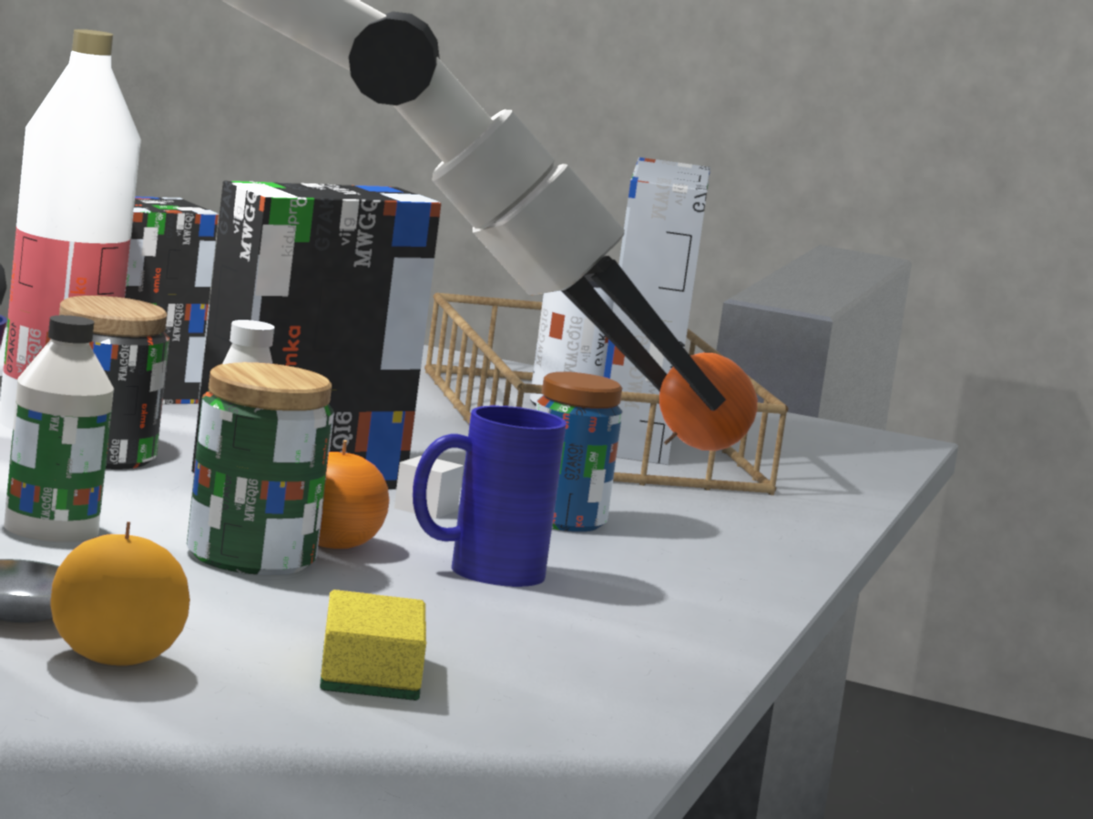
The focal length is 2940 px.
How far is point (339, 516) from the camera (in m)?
2.036
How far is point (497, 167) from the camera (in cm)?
182.0
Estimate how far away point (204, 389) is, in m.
2.211
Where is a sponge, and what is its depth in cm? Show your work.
Location: (373, 645)
Edges: (324, 639), (424, 650)
Span in pixels = √((424 − 324)² + (650 − 639)²) = 101 px
Real span ≈ 6.0 cm
Depth = focal length × real span / span in pixels = 2940 × 6.0 / 101 = 174.7 cm
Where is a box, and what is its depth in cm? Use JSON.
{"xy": [660, 280], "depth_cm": 243.5}
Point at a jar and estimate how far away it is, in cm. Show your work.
Location: (584, 446)
Edges: (562, 529), (584, 373)
Span in pixels = √((584 − 562)² + (529 − 373)²) = 158 px
Real span ≈ 11.8 cm
Depth = focal length × real span / span in pixels = 2940 × 11.8 / 158 = 219.6 cm
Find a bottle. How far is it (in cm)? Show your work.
Location: (60, 439)
Edges: (49, 541), (72, 315)
Span in pixels = √((72 − 49)² + (541 − 315)²) = 227 px
Real span ≈ 15.4 cm
Depth = focal length × real span / span in pixels = 2940 × 15.4 / 227 = 199.5 cm
